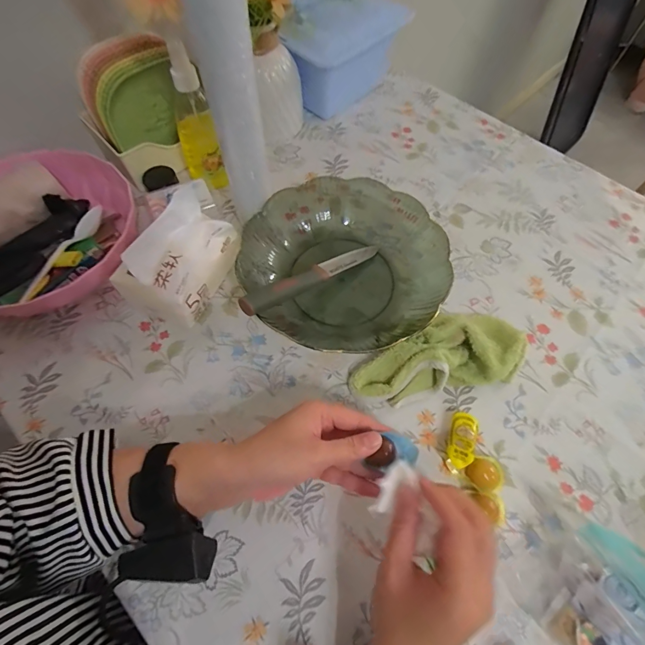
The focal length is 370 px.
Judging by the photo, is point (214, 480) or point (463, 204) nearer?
point (214, 480)

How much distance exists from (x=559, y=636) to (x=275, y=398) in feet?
1.037

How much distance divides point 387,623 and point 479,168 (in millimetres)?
584

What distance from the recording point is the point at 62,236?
45.9cm

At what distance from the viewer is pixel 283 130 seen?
574 millimetres

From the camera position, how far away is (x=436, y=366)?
38.2 cm

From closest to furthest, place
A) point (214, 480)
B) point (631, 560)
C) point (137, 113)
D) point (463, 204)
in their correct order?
point (214, 480), point (631, 560), point (137, 113), point (463, 204)

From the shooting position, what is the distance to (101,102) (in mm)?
437

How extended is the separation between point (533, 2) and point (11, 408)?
195.0 cm

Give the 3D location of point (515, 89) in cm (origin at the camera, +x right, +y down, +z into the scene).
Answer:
(99.9, -120.6, 189.6)

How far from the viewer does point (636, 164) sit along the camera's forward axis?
1763mm

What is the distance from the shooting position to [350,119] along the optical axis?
2.013ft

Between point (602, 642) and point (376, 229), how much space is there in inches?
18.10

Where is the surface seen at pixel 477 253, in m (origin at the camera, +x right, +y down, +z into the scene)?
(0.208, -0.093, 0.494)

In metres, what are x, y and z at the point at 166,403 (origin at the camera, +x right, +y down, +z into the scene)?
(-0.168, 0.086, 0.393)

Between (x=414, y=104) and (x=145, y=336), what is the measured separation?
0.581 meters

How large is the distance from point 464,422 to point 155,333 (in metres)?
0.357

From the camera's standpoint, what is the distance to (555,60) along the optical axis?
1780mm

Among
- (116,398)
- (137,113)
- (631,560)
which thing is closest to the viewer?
(631,560)

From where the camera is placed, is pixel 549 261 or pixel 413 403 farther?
pixel 549 261

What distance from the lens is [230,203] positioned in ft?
1.735

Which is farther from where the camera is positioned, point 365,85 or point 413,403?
point 365,85

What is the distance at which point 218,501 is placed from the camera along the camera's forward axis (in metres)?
0.291
